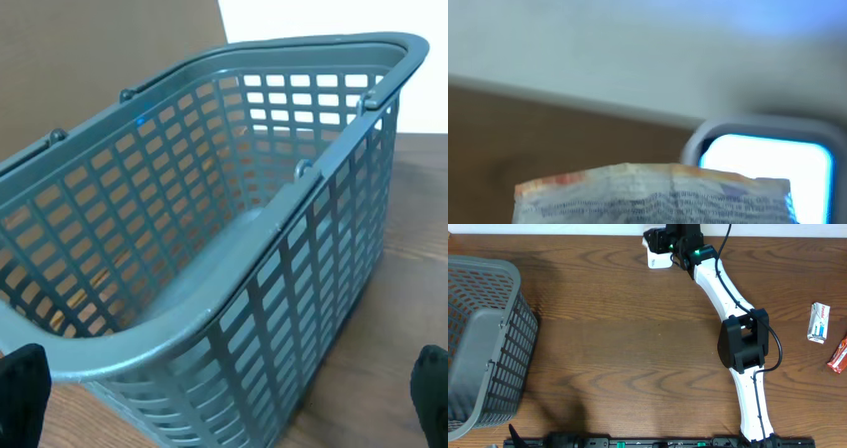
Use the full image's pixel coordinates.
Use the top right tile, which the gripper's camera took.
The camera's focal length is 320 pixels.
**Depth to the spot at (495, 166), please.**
359 millimetres

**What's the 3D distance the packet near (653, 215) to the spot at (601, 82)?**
254 millimetres

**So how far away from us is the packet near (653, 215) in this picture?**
63 millimetres

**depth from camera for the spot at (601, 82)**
308 millimetres

